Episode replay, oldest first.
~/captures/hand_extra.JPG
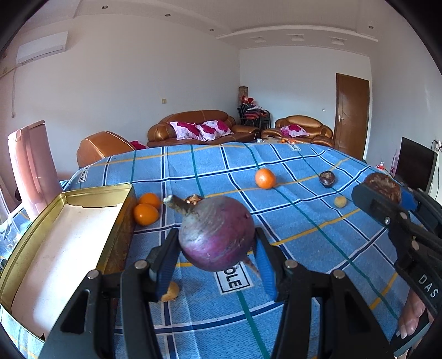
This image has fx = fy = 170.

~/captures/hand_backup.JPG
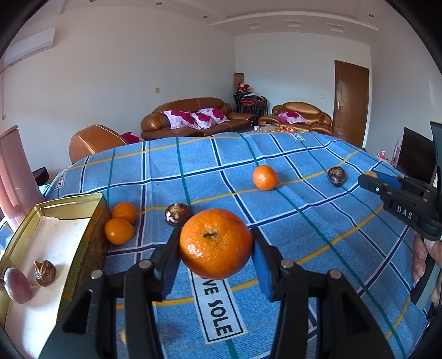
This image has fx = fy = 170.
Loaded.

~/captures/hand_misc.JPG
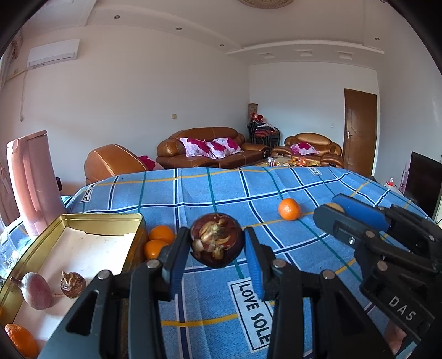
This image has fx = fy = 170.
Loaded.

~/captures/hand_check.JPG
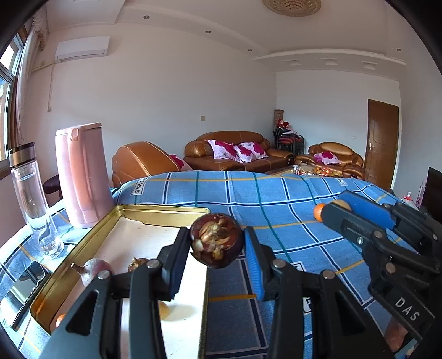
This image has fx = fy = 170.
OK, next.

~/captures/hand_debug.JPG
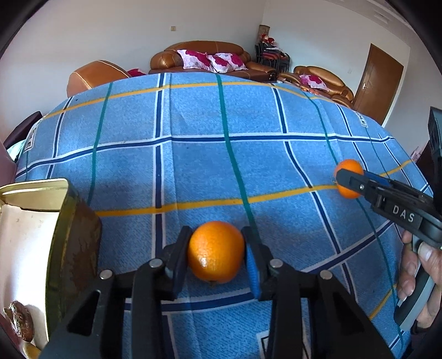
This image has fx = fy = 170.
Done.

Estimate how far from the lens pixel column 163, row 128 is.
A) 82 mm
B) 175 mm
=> B) 175 mm
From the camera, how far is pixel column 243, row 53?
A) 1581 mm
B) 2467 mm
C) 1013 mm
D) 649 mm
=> B) 2467 mm
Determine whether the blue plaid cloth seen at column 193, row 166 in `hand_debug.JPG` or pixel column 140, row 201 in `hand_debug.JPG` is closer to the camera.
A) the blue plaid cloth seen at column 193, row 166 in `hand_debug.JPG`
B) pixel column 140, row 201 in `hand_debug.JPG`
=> B) pixel column 140, row 201 in `hand_debug.JPG`
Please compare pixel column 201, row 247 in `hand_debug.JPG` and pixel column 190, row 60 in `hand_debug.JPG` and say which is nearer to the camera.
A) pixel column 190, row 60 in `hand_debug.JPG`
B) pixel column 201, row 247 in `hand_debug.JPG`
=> B) pixel column 201, row 247 in `hand_debug.JPG`
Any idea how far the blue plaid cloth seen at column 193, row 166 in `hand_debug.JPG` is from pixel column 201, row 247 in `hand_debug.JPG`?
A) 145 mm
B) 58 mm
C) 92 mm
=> C) 92 mm
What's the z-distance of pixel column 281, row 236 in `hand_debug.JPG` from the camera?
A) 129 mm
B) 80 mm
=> A) 129 mm
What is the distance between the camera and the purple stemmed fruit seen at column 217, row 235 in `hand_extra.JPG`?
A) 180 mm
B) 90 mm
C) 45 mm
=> B) 90 mm
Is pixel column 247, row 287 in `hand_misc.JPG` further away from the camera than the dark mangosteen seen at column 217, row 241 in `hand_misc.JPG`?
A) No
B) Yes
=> B) Yes
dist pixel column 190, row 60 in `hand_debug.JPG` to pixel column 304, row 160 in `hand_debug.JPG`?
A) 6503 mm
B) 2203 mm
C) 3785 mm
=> B) 2203 mm
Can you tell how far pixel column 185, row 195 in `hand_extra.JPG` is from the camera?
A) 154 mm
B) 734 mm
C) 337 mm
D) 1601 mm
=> C) 337 mm
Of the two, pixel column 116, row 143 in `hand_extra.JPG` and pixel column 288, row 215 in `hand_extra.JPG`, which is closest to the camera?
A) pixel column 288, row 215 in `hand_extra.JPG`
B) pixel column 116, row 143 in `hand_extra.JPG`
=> A) pixel column 288, row 215 in `hand_extra.JPG`
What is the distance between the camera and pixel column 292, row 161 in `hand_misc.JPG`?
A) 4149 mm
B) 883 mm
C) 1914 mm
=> C) 1914 mm
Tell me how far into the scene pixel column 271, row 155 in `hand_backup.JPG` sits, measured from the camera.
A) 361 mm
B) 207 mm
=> A) 361 mm
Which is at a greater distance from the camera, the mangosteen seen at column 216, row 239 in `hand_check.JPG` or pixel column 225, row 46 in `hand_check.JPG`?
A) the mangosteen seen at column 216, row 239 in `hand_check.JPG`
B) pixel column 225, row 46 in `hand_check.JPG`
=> B) pixel column 225, row 46 in `hand_check.JPG`
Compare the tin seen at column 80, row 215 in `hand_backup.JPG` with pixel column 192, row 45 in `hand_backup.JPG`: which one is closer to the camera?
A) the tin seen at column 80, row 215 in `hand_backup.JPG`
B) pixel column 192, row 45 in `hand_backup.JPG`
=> A) the tin seen at column 80, row 215 in `hand_backup.JPG`
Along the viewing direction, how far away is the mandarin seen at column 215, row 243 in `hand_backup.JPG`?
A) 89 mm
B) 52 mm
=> A) 89 mm
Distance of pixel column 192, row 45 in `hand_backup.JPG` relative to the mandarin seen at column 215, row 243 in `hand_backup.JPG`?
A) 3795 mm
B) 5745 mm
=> A) 3795 mm
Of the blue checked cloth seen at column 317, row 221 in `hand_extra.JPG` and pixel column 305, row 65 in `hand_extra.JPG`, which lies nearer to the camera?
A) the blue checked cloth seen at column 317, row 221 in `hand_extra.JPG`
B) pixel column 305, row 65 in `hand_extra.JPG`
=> A) the blue checked cloth seen at column 317, row 221 in `hand_extra.JPG`
